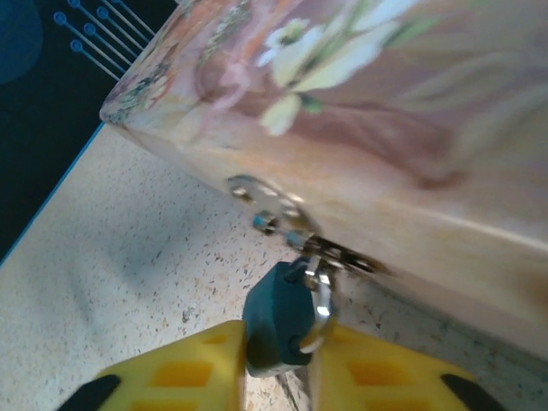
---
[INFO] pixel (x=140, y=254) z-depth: 25.1 centimeters.
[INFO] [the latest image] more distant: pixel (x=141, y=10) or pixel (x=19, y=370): Pixel (x=141, y=10).
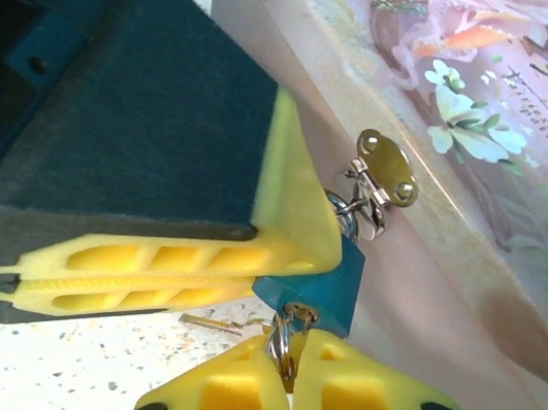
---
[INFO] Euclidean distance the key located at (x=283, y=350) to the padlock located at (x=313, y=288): 1.8 centimeters.
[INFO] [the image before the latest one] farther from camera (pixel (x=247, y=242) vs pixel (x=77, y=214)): Pixel (x=77, y=214).
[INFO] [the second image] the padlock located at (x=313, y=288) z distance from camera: 9.5 centimeters.
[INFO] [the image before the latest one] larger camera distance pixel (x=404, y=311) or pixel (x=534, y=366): Pixel (x=404, y=311).
